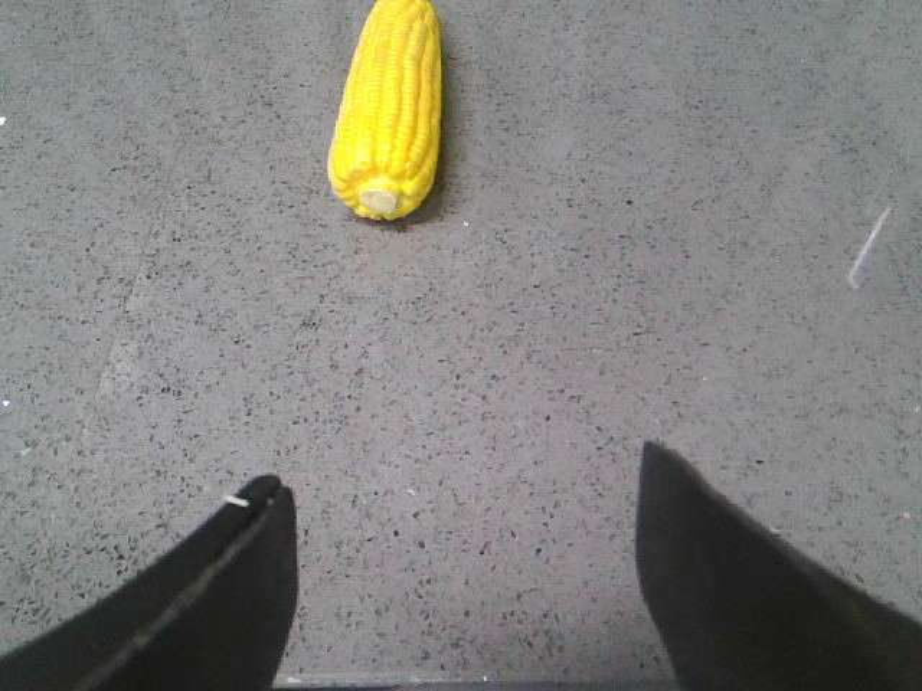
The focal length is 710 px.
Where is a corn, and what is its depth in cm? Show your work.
Pixel: (385, 140)
Edges: (340, 106), (439, 111)
Apparent size = sqrt((439 - 340)**2 + (111 - 106)**2) = 99 px
True size ~ 4.9 cm
Distance from the camera = focal length * true size / apparent size = 710 * 4.9 / 99 = 35.1 cm
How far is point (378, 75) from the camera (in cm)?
35.1
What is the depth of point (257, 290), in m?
0.330
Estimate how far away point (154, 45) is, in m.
0.448
